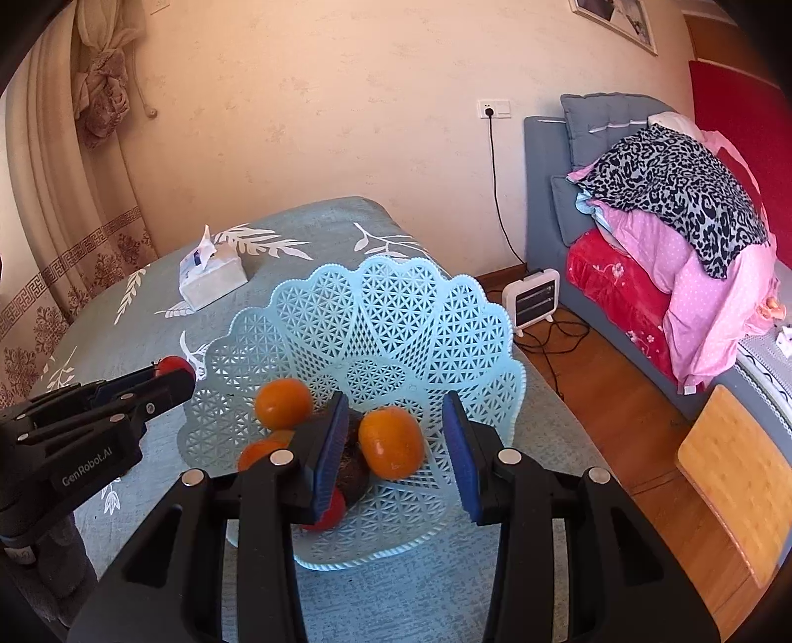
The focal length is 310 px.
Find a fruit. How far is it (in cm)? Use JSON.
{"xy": [391, 438], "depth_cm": 14.5}
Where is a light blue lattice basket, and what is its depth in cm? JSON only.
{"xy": [389, 331], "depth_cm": 23.8}
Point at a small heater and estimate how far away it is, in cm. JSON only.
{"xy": [532, 298], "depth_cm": 118.5}
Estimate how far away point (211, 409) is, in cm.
17.9
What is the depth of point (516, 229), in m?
1.422
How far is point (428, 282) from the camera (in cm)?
21.8
